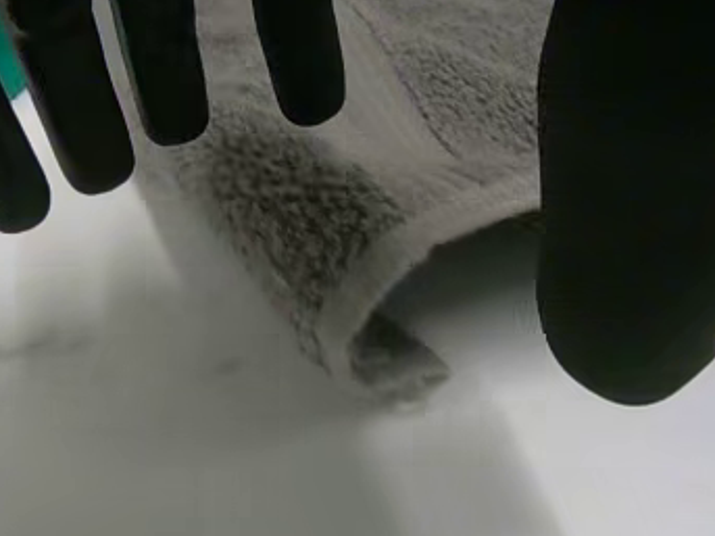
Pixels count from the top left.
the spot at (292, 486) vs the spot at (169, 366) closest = spot at (292, 486)
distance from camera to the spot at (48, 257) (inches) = 8.8
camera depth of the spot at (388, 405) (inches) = 7.2
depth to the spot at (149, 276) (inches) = 8.5
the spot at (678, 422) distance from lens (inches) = 7.0
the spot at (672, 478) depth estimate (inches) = 6.6
